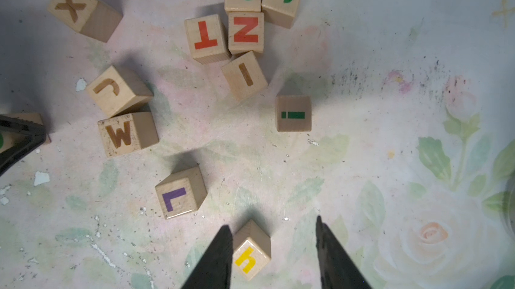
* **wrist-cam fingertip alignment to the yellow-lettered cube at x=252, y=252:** Left: 1.5 cm; down: 9.5 cm
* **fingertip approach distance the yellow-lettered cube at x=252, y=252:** 4.9 cm
